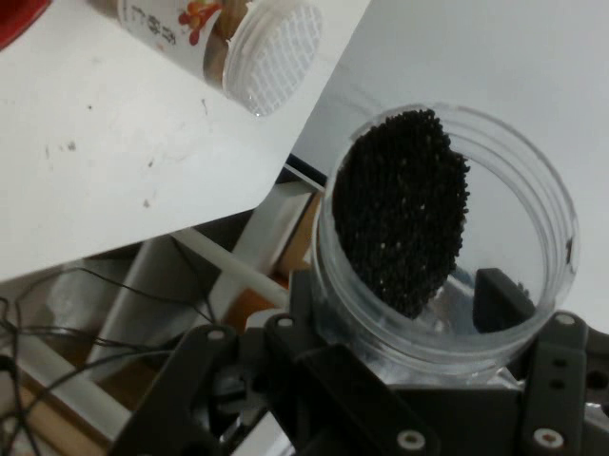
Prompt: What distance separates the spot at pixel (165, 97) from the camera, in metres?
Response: About 0.446 metres.

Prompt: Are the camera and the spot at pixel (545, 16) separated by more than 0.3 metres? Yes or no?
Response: Yes.

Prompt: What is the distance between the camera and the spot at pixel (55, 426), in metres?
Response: About 1.553 metres.

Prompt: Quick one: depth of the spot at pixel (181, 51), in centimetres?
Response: About 29.8 centimetres.

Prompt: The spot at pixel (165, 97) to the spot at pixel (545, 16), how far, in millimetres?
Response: About 525 millimetres.

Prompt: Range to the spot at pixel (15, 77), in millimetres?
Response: About 317 millimetres.

